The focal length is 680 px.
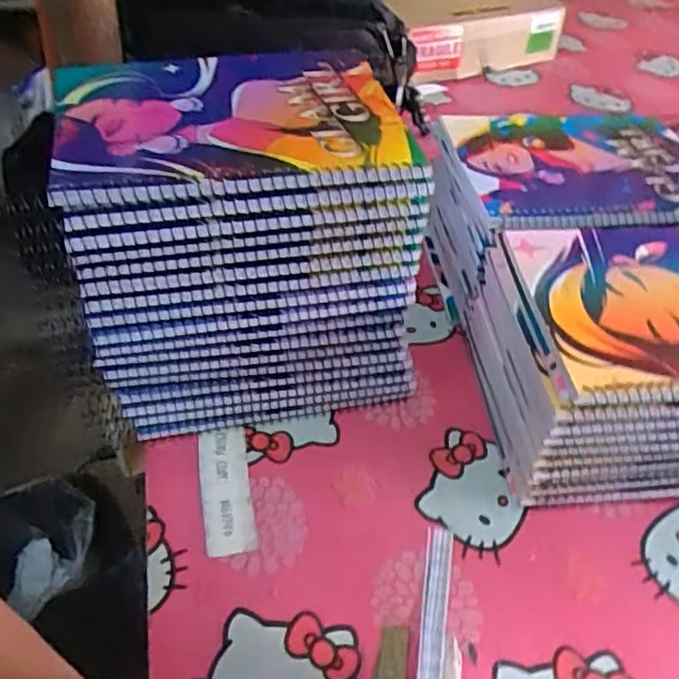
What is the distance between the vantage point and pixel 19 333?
152.8 cm

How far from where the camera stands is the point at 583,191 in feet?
1.68

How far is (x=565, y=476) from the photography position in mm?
423

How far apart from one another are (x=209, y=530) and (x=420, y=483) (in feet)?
0.46

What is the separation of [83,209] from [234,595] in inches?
9.08

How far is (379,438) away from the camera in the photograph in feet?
1.59

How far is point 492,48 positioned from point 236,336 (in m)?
0.69

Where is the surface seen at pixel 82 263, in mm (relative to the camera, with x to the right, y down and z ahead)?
(-135, -40, 357)

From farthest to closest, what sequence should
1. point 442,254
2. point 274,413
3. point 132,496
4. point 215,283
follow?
point 132,496 > point 442,254 > point 274,413 > point 215,283

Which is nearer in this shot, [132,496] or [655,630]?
[655,630]

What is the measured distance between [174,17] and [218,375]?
1.472ft

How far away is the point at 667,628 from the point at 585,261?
0.748ft

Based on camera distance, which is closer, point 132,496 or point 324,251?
point 324,251

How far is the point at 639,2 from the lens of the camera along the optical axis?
1200 millimetres

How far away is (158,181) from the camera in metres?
0.34

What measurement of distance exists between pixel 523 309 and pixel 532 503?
12.7 cm

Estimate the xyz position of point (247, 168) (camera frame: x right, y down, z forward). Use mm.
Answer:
(-48, -89, 353)

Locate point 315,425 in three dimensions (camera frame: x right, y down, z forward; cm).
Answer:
(-1.7, 6.2, 49.5)

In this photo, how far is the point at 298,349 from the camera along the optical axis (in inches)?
17.46

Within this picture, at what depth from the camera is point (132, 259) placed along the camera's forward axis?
1.194ft

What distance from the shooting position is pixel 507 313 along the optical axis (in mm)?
453

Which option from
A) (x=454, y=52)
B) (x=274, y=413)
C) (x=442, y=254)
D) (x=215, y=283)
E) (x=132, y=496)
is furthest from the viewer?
(x=132, y=496)

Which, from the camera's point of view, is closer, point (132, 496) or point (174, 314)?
point (174, 314)
